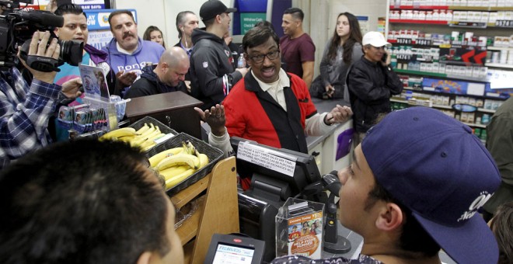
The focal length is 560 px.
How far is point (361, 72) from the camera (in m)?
4.03
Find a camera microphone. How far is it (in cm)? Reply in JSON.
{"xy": [43, 18], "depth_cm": 213.6}
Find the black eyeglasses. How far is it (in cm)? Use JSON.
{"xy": [262, 56], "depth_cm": 266.6}
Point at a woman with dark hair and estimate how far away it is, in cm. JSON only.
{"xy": [338, 59], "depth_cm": 458.8}
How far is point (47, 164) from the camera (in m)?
1.15
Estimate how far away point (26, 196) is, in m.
1.11
